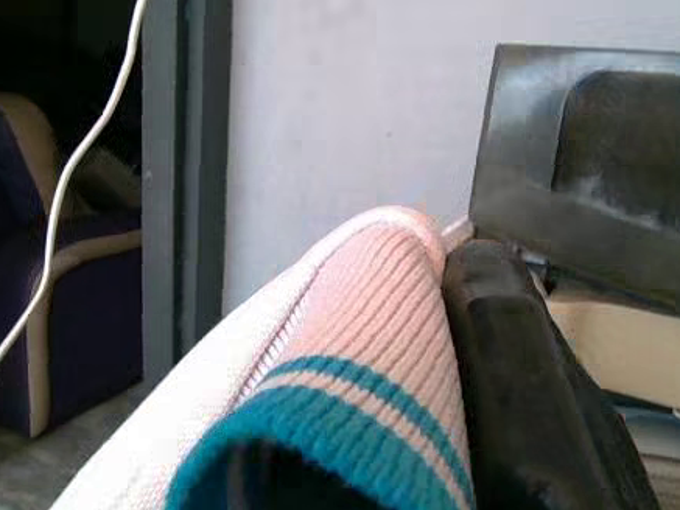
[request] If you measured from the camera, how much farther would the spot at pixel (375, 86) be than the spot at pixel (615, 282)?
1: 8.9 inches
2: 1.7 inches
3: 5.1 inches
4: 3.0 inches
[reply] 1: 8.9 inches
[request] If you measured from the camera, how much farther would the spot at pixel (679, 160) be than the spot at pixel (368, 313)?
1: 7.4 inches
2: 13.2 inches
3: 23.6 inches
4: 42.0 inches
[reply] 2: 13.2 inches
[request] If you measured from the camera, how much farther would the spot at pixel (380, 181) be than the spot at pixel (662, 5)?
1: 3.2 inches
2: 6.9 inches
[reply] 2: 6.9 inches
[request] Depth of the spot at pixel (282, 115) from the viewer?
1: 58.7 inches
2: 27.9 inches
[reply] 2: 27.9 inches
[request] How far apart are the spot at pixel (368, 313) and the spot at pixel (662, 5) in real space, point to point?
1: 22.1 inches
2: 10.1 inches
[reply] 1: 22.1 inches
